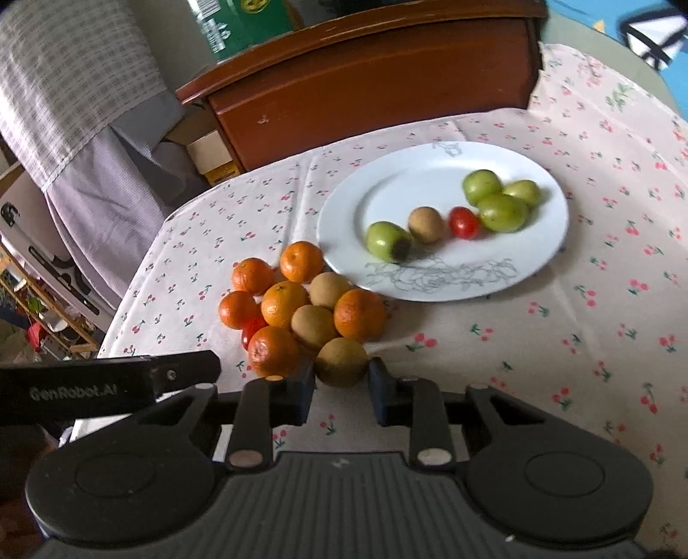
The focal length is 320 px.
<question>what depth is point (541, 75) at
Answer in centimeters. Digits only.</question>
<answer>27.3</answer>
<question>Where along the depth axis is the white plate at pixel (430, 172), counting from the camera in centimeters? Digits only.</question>
<answer>28.2</answer>
<question>The cherry tomato at pixel (463, 222) further away than point (524, 77)? True or false?</question>
<answer>False.</answer>
<question>What's the camera's distance to point (224, 123) in centimeters? Digits only.</question>
<answer>37.7</answer>
